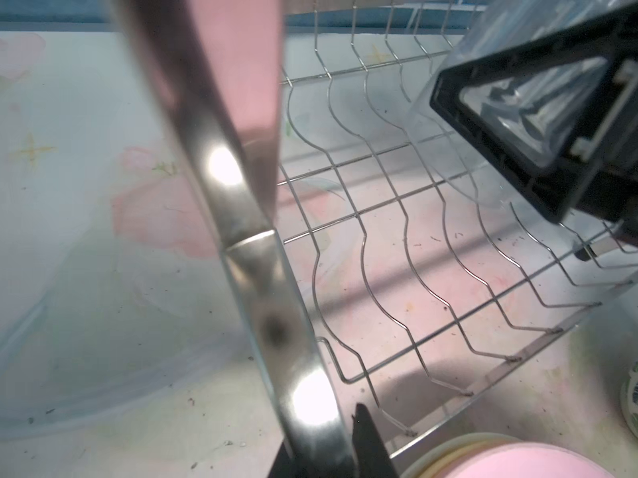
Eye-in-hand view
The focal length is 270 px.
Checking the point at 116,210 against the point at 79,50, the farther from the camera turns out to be the point at 79,50.
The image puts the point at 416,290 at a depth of twenty-one centimetres.
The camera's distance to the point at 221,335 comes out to nineteen centimetres.
